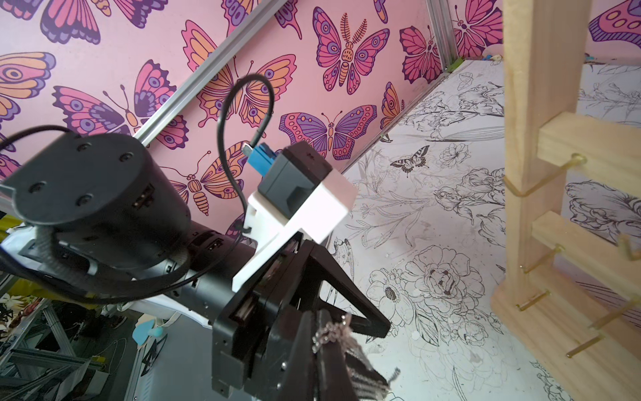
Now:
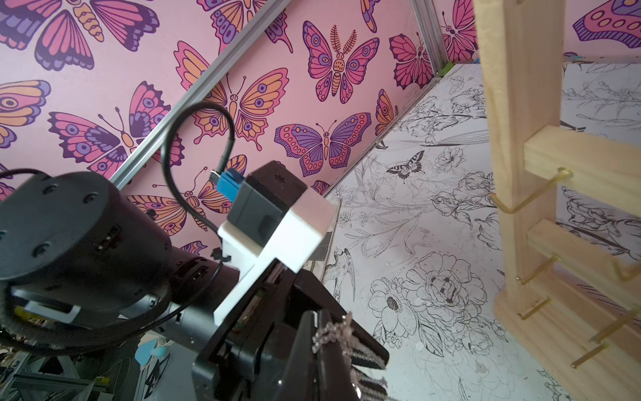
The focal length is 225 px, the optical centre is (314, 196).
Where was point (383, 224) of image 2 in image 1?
[385, 216]
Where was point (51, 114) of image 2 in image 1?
[56, 88]
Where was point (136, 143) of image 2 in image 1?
[140, 123]
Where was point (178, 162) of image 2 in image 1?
[182, 145]
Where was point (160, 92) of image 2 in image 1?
[166, 72]
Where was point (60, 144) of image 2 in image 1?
[64, 120]
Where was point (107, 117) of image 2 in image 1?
[112, 94]
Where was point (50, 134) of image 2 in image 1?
[54, 108]
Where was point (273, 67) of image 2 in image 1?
[281, 52]
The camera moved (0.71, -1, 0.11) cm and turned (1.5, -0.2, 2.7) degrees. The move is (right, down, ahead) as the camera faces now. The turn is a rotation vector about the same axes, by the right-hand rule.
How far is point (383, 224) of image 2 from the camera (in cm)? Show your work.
Match in image 1: (385, 216)
Lens distortion: small
Corrected for the turn = (385, 216) rotated by (-1.5, 0.2, -2.7) degrees = (387, 219)
Shift in y = 219 − 224 = -5 px, too small to triangulate
Depth by eye ≈ 47.8 cm
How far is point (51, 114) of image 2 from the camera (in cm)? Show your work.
Match in image 1: (56, 88)
Lens distortion: small, but non-square pixels can throw off triangulation
Depth by eye ≈ 43.9 cm
